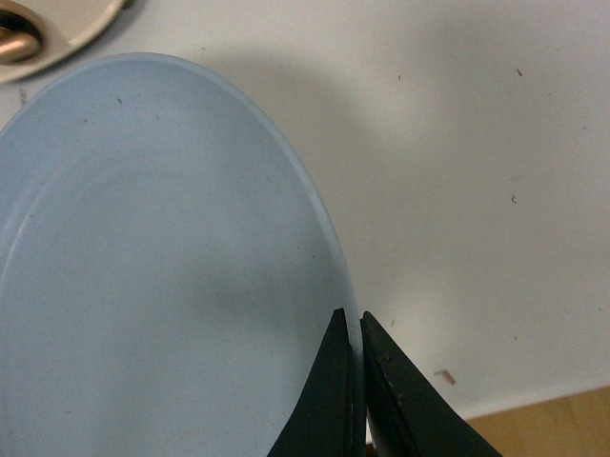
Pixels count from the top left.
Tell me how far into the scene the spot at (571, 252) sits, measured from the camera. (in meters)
The camera is 0.169 m from the spot at (571, 252).
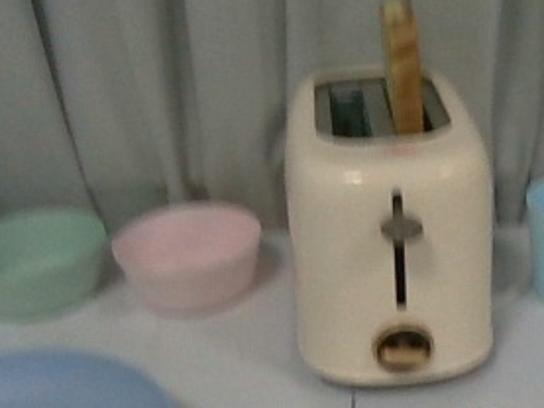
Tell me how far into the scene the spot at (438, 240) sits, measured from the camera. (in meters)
The camera is 0.458 m from the spot at (438, 240).
